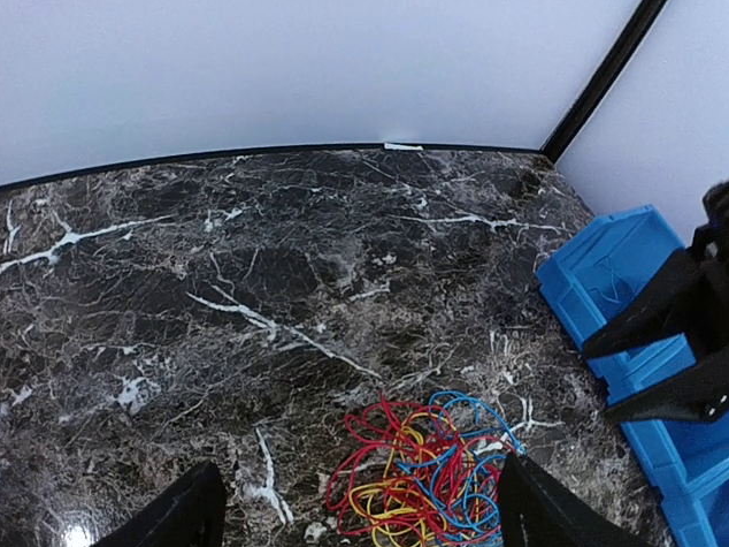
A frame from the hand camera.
Which is farther away in this picture, point (176, 516) or point (458, 515)? Answer in JSON.
Answer: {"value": "point (458, 515)"}
What distance is point (125, 416) from the camera at? (Unit: mm) A rough figure will do. Answer in JSON.
Answer: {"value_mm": 228}
Find the distance between point (653, 393) and the camera. (Unit: mm) A rough figure will do. Answer in JSON.
Answer: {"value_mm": 150}
Taking 420 mm as the threshold, is point (131, 348) beyond it from the camera? Answer in JSON.
Answer: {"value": false}
When you look at this photo, can you tell me which of the two, point (627, 21) or point (228, 357), is positioned farther away from the camera that took it? Answer in JSON.
Answer: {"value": "point (627, 21)"}
How much distance lies between point (653, 393) and point (176, 516), point to point? (Unit: mm) A rough figure will do. Answer in JSON.
Answer: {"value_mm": 198}
